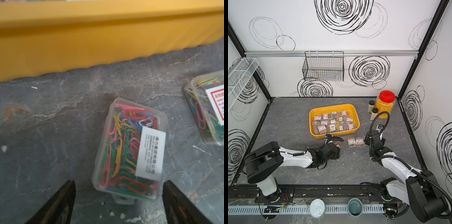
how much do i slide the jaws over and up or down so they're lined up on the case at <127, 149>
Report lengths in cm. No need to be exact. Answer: right: 1 / up: 2
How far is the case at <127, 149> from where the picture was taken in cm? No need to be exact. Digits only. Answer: 10
